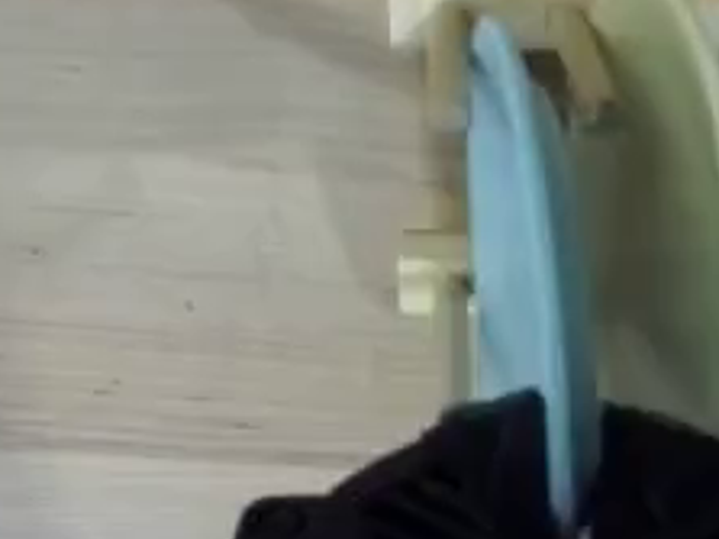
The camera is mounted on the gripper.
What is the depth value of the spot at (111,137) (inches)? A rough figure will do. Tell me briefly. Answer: I'd estimate 12 in.
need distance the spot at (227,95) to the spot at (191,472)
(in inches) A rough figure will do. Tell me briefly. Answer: About 4 in, straight-line.
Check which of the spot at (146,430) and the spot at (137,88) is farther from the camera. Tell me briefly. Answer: The spot at (146,430) is further.
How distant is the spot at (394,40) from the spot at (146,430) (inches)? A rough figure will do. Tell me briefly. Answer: 5 in
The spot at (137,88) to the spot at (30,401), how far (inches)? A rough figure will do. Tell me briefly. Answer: I'd say 4 in.
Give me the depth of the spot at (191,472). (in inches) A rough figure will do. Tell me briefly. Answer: About 13 in.
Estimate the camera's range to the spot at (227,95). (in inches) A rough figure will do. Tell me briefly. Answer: Looks like 11 in.
